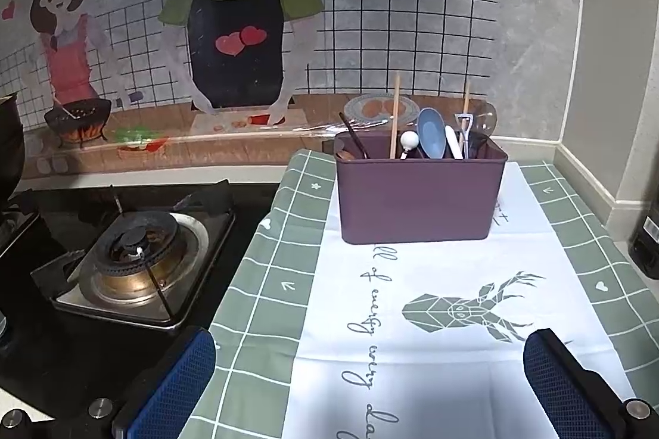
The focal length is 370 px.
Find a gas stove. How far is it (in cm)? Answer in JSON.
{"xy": [70, 295], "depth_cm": 31.5}
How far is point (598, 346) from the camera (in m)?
0.287
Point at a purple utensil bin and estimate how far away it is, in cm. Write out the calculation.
Pixel: (391, 201)
Edges: (337, 187), (499, 184)
Apparent size = √((499 - 337)² + (187 - 184)²) = 162 px
Real size ≈ 17.9 cm
Depth = focal length · real size / apparent size = 370 · 17.9 / 162 = 40.9 cm
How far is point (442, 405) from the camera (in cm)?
25.3
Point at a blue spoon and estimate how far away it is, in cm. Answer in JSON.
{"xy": [431, 125], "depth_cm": 42.1}
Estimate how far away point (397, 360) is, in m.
0.289
